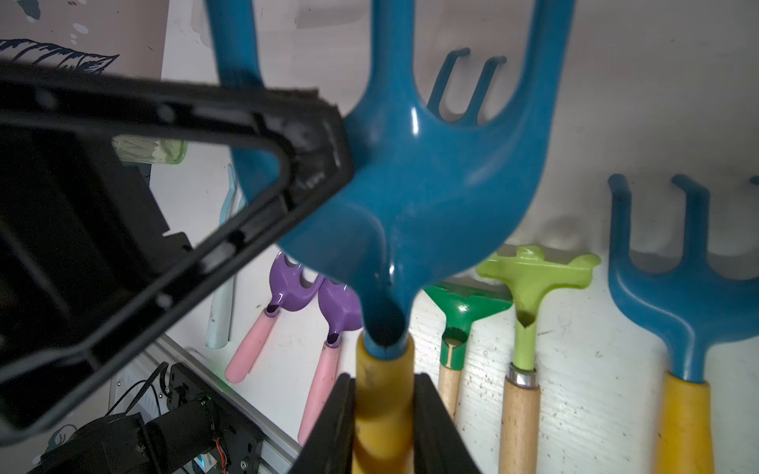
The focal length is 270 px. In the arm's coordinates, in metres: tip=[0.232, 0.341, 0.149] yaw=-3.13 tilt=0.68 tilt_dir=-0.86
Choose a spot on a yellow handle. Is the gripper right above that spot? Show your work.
Yellow handle: at (383, 440)
Going straight down, the gripper lands at: (379, 387)
Error right in the picture ≈ 0.010 m
Error up in the picture ≈ -0.005 m
Picture right, in the arm's axes = (cos(yaw), sin(yaw)) = (cos(-3.13), sin(-3.13)) = (-1.000, -0.012)
Picture up, in the arm's axes = (-sin(yaw), cos(yaw)) = (0.012, -1.000)
Move = error right × picture right + error up × picture up = 0.010 × (-1.000, -0.012) + (-0.005) × (0.012, -1.000) = (-0.010, 0.005) m
New position = tip + move = (0.232, 0.341) + (-0.010, 0.005) = (0.222, 0.346) m
Distance to move = √((-0.010)² + 0.005²) = 0.011 m
Lined up (within 0.02 m)? 0.011 < 0.02, so yes
